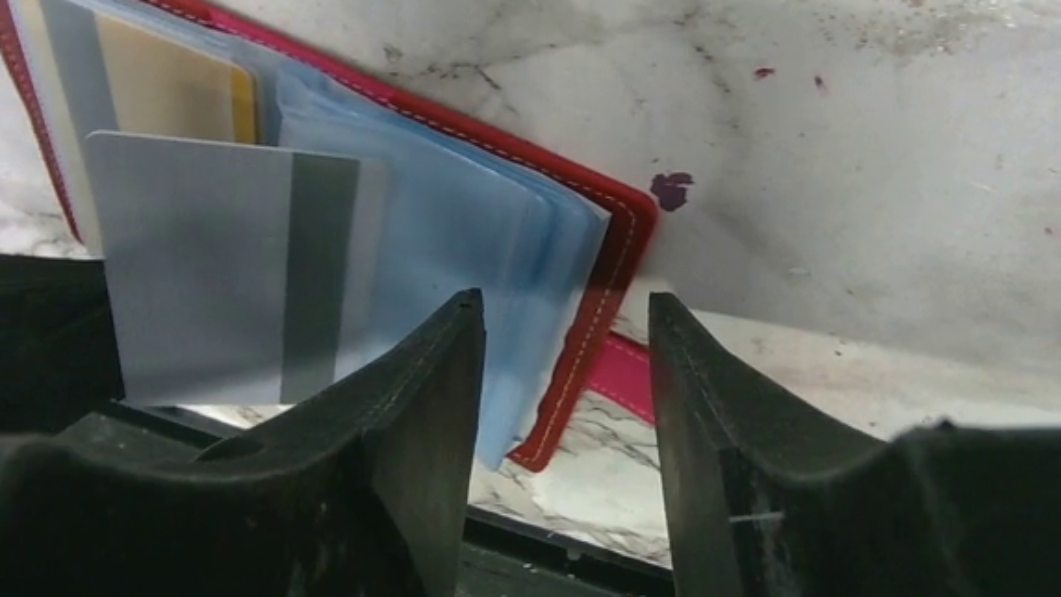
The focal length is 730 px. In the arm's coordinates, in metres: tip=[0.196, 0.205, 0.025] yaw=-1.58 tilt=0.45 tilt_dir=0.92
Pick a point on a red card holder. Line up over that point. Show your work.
Red card holder: at (631, 208)
Where the gripper would land: (578, 287)
Gap right in the image ≈ 0.010 m
Gap up in the image ≈ 0.019 m
Image right, in the arm's axes = (cos(yaw), sin(yaw)) = (cos(-1.58), sin(-1.58)) = (-0.009, -1.000)
Image up, in the arm's axes = (-sin(yaw), cos(yaw)) = (1.000, -0.009)
Move = gap right × image right + gap up × image up = 0.010 × (-0.009, -1.000) + 0.019 × (1.000, -0.009) = (0.019, -0.010) m
Target = tip + move = (0.196, 0.205) + (0.019, -0.010) = (0.215, 0.195) m
Length of the move = √(0.019² + (-0.010)²) = 0.021 m
Lined up already (within 0.02 m)? 0.021 ≥ 0.02, so no
